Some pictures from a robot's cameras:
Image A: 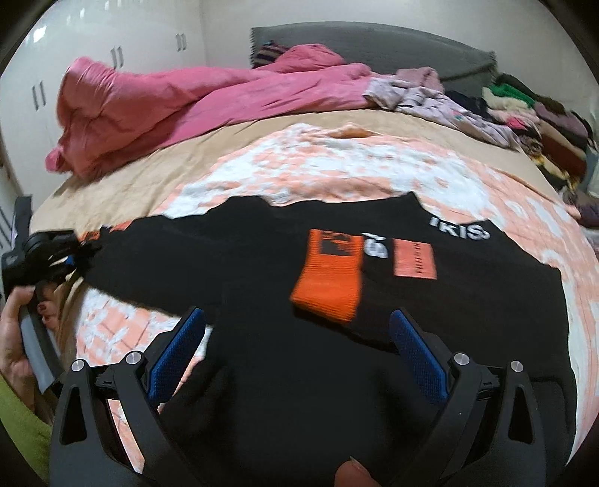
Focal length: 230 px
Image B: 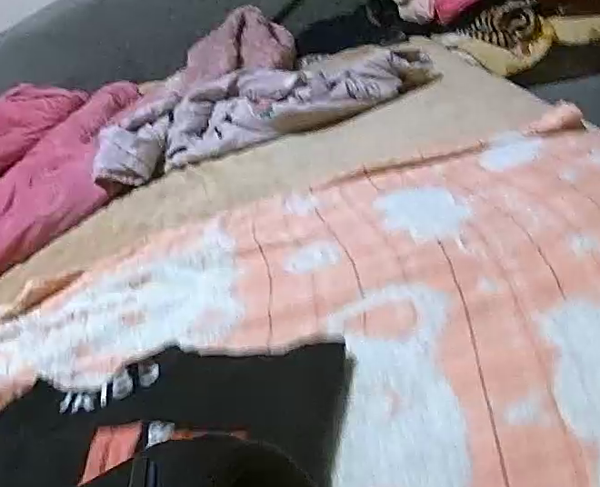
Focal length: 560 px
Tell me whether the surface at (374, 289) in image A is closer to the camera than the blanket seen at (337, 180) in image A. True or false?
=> true
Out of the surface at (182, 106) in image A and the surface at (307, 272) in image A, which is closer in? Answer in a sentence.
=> The surface at (307, 272) in image A is closest.
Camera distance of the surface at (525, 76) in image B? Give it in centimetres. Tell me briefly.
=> Maybe 145.1cm.
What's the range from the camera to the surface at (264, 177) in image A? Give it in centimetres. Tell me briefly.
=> Depth: 35.4cm.
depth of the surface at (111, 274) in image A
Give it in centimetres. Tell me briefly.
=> About 20.4cm.
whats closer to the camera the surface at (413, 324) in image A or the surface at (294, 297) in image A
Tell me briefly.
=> Going with the surface at (413, 324) in image A.
